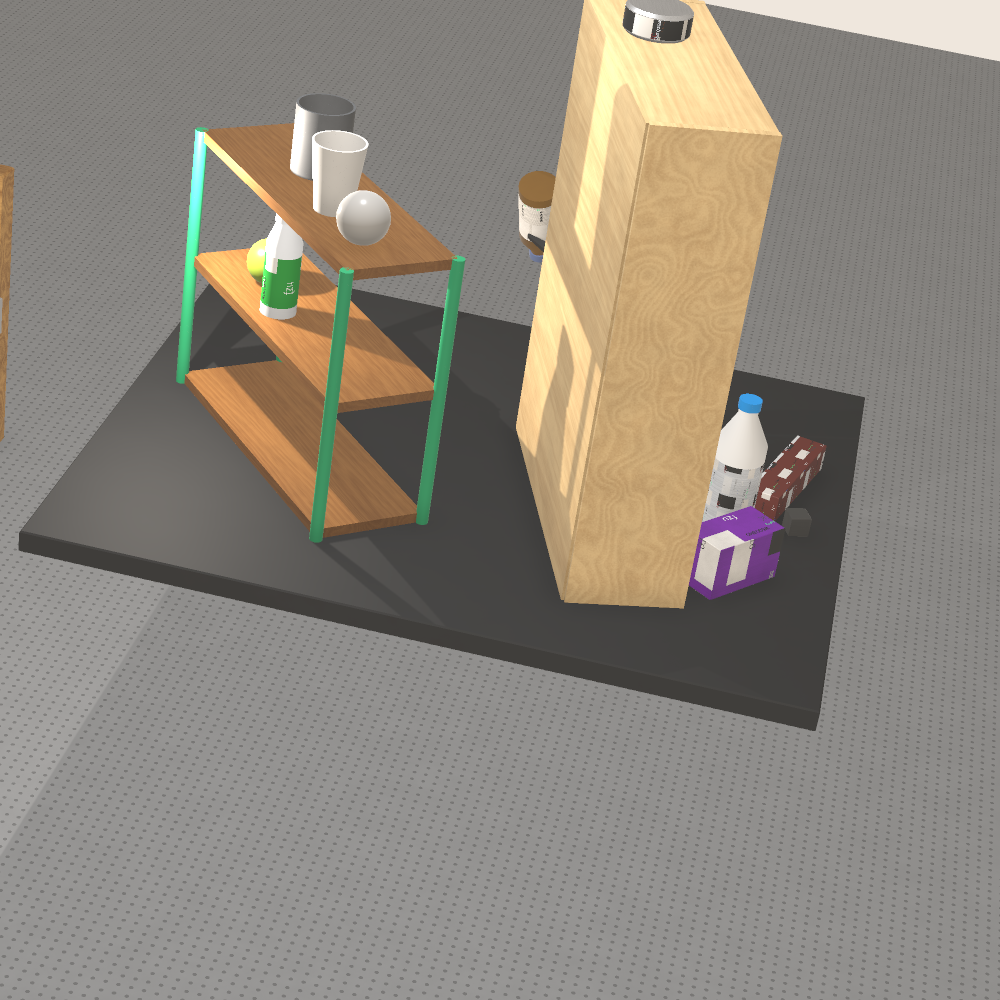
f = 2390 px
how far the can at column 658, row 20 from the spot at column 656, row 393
0.46 m

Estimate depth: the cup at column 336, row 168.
2.95 m

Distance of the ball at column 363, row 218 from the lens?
2.88 m

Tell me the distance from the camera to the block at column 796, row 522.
3.21 m

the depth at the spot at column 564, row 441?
3.03 m

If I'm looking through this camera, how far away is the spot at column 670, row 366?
2.84 m

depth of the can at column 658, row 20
2.91 m

